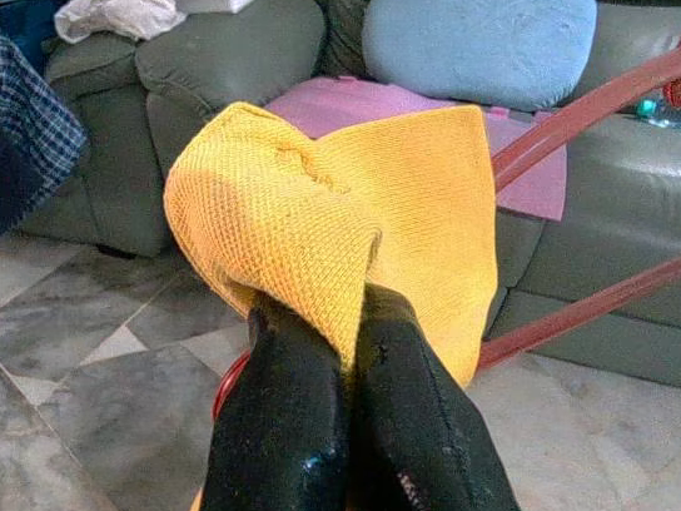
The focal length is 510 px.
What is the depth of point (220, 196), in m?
0.09
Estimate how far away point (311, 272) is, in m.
0.07
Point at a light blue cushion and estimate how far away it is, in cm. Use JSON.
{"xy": [478, 31], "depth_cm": 102.1}
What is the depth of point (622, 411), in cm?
102.2
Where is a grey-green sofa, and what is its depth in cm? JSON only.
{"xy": [202, 90], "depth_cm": 91.1}
